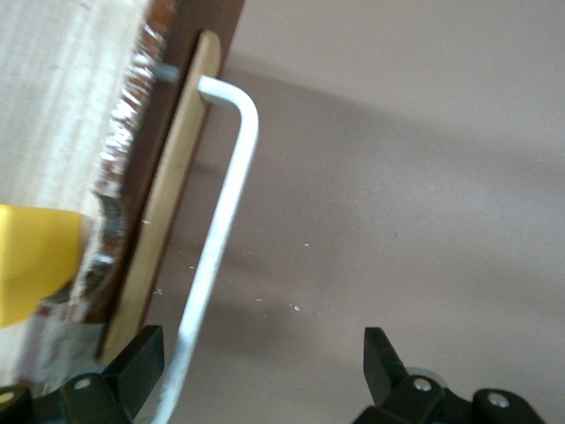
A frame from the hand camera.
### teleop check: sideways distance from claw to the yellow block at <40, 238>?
10.8 cm left.

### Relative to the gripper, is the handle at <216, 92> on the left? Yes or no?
Yes.

